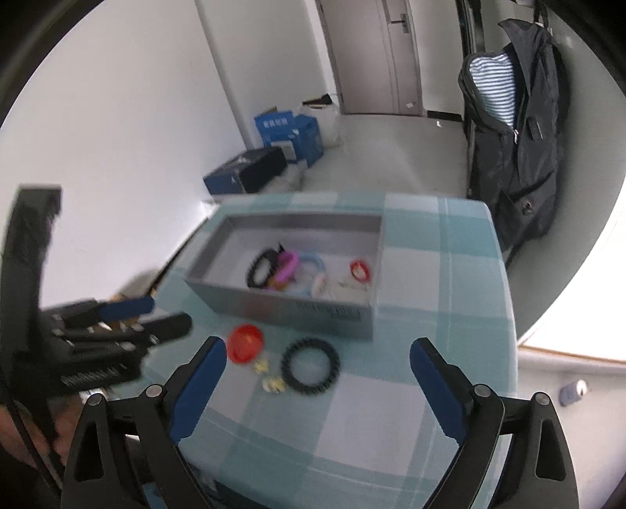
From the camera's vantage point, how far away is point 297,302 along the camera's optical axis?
0.18m

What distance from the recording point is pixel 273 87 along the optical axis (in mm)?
1270

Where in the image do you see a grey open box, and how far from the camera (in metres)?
(274, 309), 0.199 metres

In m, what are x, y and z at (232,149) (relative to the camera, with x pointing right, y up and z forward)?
(-0.476, 0.664, 1.137)

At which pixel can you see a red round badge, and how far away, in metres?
[245, 343], 0.219 metres

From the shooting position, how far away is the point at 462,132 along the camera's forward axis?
1.47 m

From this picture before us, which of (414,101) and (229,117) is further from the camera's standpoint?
(414,101)

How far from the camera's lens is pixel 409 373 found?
176 mm

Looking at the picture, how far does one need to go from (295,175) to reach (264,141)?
426 millimetres

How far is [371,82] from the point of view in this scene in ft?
5.77

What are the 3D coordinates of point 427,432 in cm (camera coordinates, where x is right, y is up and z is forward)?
(8.3, -12.3, 14.0)

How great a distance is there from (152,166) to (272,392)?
3.410ft

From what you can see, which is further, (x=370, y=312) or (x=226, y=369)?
(x=226, y=369)

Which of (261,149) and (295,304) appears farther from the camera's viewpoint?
(261,149)

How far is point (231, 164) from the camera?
1.06 m

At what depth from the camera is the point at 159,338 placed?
0.13 metres

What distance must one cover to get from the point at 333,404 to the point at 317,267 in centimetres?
14.1

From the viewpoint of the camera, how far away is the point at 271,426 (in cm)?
17.0

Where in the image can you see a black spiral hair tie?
[310,371]

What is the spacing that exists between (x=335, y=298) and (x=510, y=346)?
0.587ft
